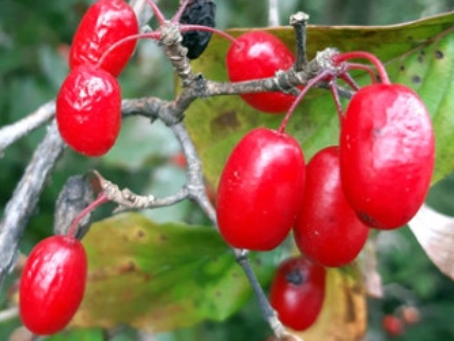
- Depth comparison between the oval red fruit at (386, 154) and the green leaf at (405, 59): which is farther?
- My answer is the green leaf.
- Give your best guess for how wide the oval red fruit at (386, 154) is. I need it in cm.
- About 1.0 centimeters across.
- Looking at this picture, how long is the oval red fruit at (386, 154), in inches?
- About 0.6 inches, I think.
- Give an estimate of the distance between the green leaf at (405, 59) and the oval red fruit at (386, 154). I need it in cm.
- My estimate is 4.0 centimeters.
